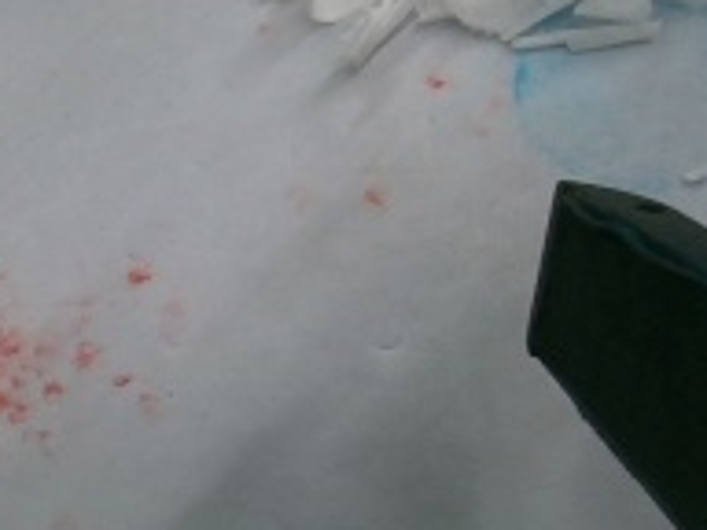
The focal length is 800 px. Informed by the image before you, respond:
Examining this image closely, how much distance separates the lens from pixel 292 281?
0.14m

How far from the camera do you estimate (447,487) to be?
4.71 inches

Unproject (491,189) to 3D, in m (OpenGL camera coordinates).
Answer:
(0.023, 0.013, -0.146)

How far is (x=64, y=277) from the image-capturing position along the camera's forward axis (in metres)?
0.14

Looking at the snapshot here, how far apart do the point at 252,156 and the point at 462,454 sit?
2.75 inches

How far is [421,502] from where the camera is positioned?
119mm

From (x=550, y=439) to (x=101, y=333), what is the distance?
0.249 feet

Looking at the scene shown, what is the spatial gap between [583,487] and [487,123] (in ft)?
0.22

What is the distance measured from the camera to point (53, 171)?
16.0cm

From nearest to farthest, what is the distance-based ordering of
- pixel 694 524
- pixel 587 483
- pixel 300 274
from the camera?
1. pixel 694 524
2. pixel 587 483
3. pixel 300 274

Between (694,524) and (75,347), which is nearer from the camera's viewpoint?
(694,524)

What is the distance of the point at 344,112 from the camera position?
16.0 cm

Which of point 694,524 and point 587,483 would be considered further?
point 587,483

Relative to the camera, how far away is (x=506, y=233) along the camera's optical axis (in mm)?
142

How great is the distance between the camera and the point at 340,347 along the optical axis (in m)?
0.13

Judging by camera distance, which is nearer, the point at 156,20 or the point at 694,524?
the point at 694,524

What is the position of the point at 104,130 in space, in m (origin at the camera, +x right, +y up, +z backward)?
(-0.053, 0.029, -0.165)

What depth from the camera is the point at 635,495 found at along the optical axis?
11.7 cm

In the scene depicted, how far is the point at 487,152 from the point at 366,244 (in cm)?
2.8

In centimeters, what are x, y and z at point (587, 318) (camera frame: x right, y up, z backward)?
(2.5, -0.6, -9.4)

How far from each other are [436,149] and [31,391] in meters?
0.09

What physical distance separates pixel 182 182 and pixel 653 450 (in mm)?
99

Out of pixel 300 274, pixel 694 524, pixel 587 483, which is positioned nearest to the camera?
pixel 694 524
